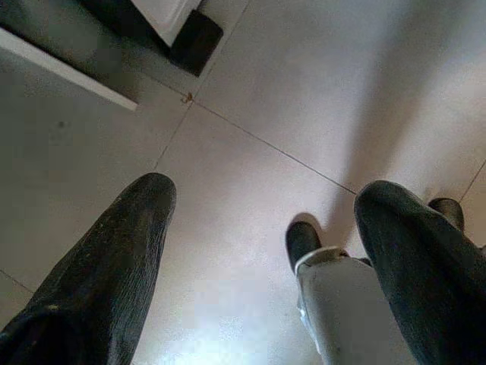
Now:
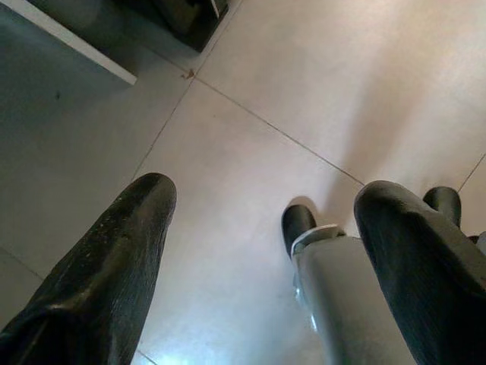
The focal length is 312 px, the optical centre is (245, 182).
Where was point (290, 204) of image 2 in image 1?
[293, 221]
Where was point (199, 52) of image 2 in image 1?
[196, 76]
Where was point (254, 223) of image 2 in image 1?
[257, 242]
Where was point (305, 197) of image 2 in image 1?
[308, 214]
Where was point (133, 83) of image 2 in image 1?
[133, 109]
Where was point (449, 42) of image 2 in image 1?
[440, 55]
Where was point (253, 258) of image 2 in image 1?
[258, 277]
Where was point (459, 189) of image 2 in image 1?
[460, 200]
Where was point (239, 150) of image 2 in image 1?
[240, 171]
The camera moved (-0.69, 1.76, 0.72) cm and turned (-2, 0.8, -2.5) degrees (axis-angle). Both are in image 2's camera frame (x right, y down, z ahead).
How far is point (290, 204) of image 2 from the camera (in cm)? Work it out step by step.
In image 1: (293, 221)
Lens distortion: small
Corrected for the turn = (293, 221) rotated by (2, -0.8, 2.5) degrees = (287, 212)
Parallax in y = 212 - 204 = 8 px, too small to triangulate
Estimated depth ≈ 63.5 cm
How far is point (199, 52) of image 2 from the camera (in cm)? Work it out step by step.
In image 1: (196, 76)
Lens distortion: small
Corrected for the turn = (196, 76) rotated by (2, -0.8, 2.5) degrees = (196, 61)
Parallax in y = 61 - 52 = 9 px, too small to triangulate
Estimated depth ≈ 63.6 cm
